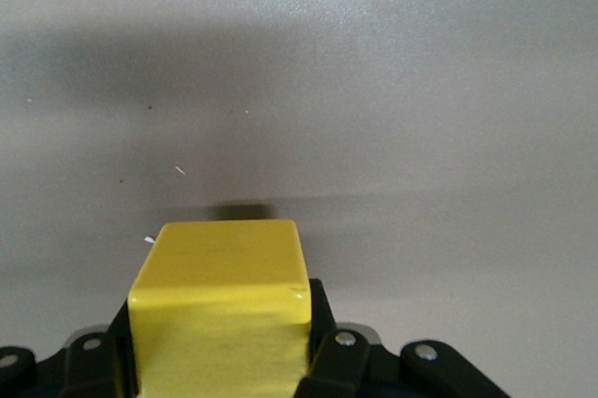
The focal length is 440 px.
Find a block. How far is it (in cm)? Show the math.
Position in the image: (218, 297)
Edges: (130, 314), (309, 314)
Span in the image = 309 − 130 = 179 px
Real span ≈ 4.8 cm
Distance from the camera = focal length × real span ÷ span in the image = 440 × 4.8 ÷ 179 = 11.8 cm
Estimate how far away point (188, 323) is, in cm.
11.7
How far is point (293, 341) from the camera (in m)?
0.12
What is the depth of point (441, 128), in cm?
17.8
